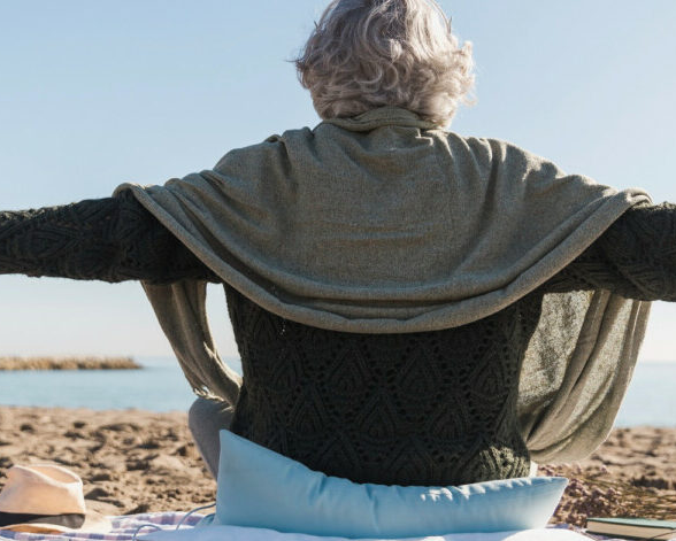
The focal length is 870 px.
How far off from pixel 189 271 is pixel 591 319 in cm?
118

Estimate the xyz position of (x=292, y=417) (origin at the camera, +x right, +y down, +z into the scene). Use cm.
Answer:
(-11, 36, 221)

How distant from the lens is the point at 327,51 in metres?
2.33

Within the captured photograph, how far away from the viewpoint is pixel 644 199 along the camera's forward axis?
2139mm

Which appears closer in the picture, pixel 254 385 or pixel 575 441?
pixel 254 385

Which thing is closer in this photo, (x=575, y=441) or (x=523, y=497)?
(x=523, y=497)

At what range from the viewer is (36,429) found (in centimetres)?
725

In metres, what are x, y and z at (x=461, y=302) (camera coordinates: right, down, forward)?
(0.29, 0.08, 2.06)

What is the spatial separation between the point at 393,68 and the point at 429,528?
3.76 feet

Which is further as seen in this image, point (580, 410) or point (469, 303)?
point (580, 410)

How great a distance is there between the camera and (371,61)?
2.27 meters

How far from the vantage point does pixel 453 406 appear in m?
2.15

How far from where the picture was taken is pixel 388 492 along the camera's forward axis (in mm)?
2067

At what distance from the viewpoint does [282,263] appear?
2.19 meters

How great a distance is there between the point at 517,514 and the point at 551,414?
661 mm

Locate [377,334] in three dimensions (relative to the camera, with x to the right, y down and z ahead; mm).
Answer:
(97, 154, 2124)

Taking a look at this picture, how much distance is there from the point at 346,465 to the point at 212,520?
1.44 feet

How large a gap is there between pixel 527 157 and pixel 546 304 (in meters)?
0.54

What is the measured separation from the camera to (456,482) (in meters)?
2.16

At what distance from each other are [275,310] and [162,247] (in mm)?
374

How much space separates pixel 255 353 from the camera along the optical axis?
2.27 meters
